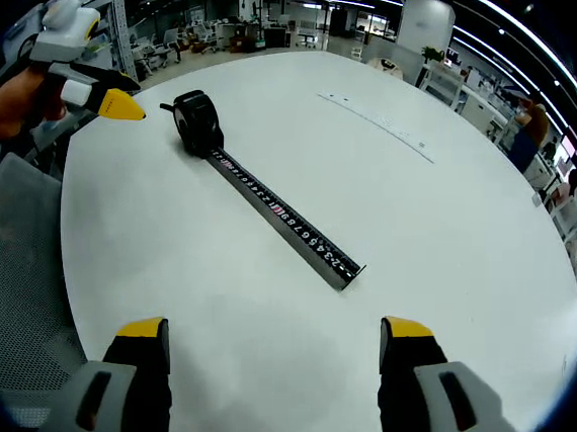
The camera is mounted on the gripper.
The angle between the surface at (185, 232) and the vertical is 90°.
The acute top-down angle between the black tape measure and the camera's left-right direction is 43°.
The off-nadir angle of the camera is 36°.
